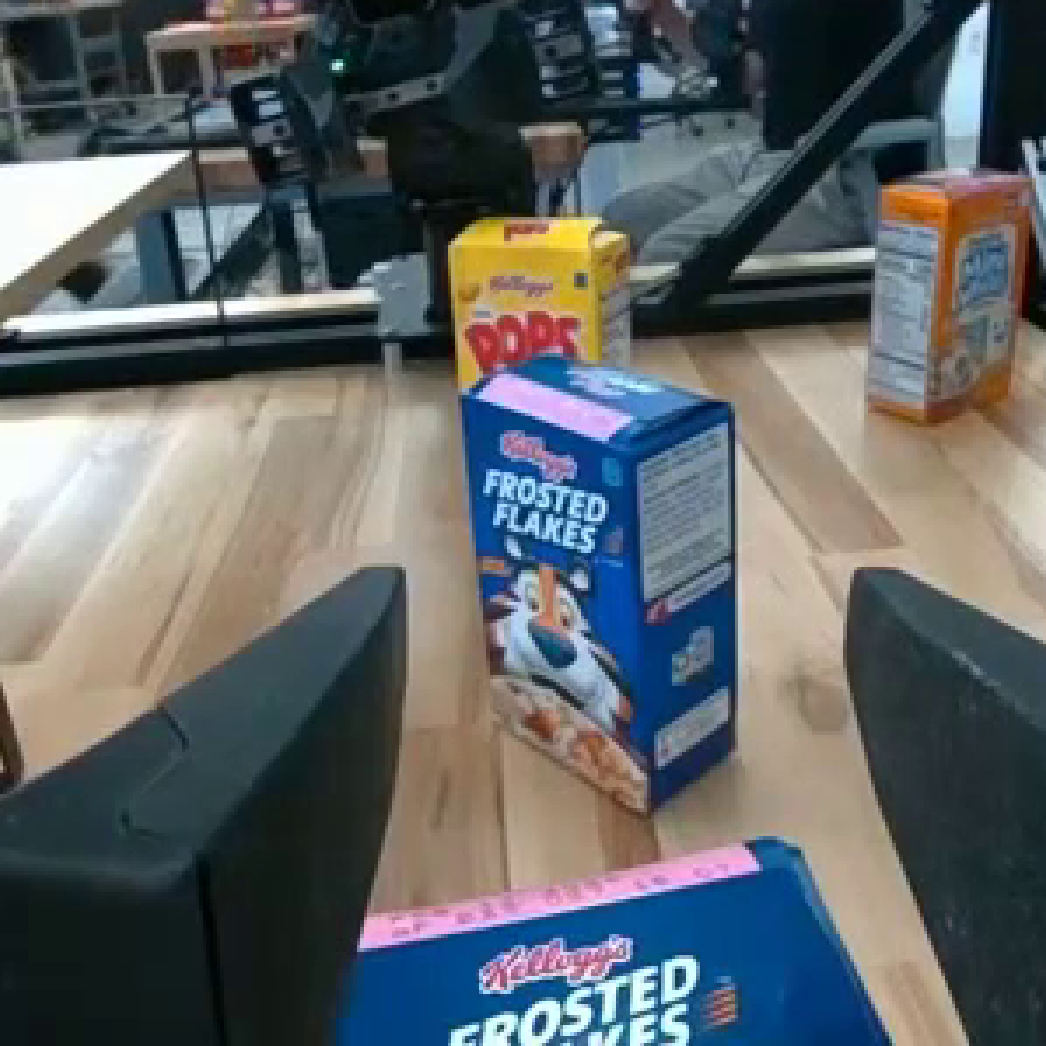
Operator: longest dimension the orange box at column 956, row 211
Measure in inches.
Robot: 5.1 in
Operator: Find the distance between the yellow cereal box at column 543, row 271 and the blue box at column 676, row 953. Measure in inches.
Robot: 13.5 in
